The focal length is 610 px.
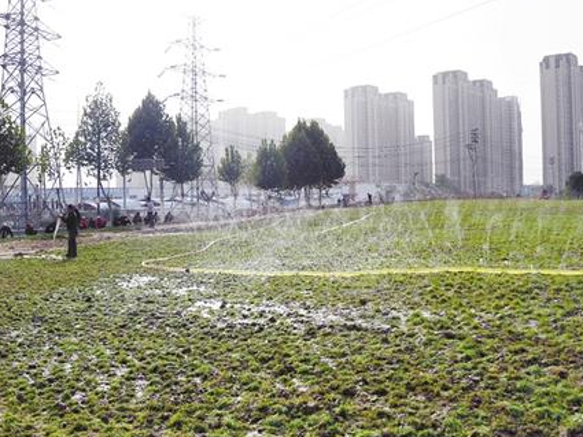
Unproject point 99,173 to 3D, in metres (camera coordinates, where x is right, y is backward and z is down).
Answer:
(-18.25, -57.83, -4.31)

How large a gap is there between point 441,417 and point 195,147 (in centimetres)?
5800

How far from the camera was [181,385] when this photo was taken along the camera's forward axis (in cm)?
833

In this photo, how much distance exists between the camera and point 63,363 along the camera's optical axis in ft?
31.5

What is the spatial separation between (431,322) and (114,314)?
22.0ft

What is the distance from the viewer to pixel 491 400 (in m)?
6.86

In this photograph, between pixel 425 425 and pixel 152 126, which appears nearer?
pixel 425 425

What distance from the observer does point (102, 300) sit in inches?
572

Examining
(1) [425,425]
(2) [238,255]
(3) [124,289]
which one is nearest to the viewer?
(1) [425,425]

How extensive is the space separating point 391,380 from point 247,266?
1217 centimetres

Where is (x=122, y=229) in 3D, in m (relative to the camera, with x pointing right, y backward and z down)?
(-12.03, -43.54, 0.77)

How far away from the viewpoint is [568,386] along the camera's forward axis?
271 inches

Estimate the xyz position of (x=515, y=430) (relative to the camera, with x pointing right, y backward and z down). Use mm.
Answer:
(2251, -6231, 2138)

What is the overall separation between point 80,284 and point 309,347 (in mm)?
9942

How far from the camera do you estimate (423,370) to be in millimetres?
7944

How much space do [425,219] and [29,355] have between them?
27.8m

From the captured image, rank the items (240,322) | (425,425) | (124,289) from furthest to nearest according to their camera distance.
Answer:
(124,289), (240,322), (425,425)

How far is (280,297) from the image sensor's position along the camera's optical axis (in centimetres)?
1326

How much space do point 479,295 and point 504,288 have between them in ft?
2.19

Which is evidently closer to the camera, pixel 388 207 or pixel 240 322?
pixel 240 322

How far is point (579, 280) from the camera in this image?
1178 centimetres

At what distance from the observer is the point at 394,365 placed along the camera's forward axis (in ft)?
27.2

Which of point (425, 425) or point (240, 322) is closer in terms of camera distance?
point (425, 425)
